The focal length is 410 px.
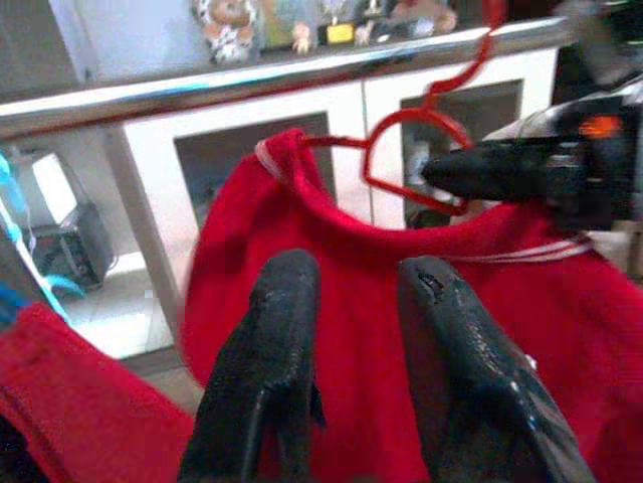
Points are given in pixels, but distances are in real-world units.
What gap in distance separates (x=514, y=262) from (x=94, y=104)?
247 mm

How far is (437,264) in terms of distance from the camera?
0.085m

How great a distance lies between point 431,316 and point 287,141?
25.3 centimetres

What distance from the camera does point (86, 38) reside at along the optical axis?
93.1 cm

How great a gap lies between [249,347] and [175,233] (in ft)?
2.345

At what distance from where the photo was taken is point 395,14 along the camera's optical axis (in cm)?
94.9

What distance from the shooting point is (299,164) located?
307 mm

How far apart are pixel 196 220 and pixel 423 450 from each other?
0.715 meters

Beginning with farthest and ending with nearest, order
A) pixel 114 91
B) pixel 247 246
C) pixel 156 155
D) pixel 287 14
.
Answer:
pixel 287 14, pixel 156 155, pixel 247 246, pixel 114 91

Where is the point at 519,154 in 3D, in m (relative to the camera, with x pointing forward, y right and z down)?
(0.214, 0.100, -0.045)

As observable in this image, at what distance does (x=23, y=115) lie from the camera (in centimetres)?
19.4

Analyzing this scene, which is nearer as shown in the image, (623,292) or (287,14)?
(623,292)

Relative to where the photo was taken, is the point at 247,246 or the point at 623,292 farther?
the point at 247,246

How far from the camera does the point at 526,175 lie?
0.211 metres

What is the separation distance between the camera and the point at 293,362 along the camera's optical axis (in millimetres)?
61

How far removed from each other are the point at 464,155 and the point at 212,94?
14.5 centimetres

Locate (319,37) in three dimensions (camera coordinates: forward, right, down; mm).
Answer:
(930, -17, -462)

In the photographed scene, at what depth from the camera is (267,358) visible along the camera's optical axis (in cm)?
6.2

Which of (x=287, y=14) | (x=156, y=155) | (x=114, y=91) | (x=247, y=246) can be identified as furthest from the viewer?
(x=287, y=14)

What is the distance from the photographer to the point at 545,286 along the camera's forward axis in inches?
9.67

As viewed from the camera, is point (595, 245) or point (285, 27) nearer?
point (595, 245)

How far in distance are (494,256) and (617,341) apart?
0.256 ft

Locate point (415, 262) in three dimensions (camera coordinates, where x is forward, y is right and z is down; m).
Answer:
(0.087, 0.019, 0.004)
